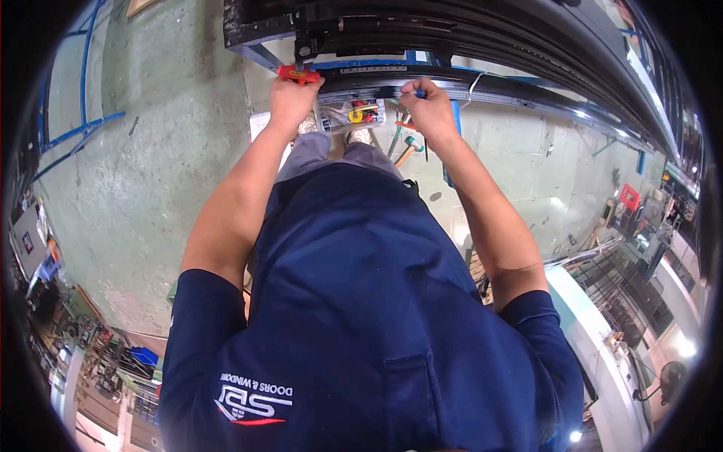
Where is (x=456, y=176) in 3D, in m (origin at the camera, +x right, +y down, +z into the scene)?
(0.147, -0.083, 0.326)

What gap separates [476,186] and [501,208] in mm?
49

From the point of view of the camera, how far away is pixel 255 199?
29.4 centimetres

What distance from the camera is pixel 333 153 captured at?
120.2 centimetres

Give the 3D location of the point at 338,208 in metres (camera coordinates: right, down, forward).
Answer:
(-0.023, -0.023, 0.243)

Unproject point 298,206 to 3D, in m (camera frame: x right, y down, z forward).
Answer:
(-0.077, -0.030, 0.282)

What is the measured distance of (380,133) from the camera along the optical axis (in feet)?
3.986

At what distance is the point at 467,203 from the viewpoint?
33.2 cm

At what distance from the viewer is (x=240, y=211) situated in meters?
0.276

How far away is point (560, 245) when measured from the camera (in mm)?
2120

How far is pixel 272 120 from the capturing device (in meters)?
0.304

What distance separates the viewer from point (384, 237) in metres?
0.221

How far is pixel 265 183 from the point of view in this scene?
30.8 centimetres
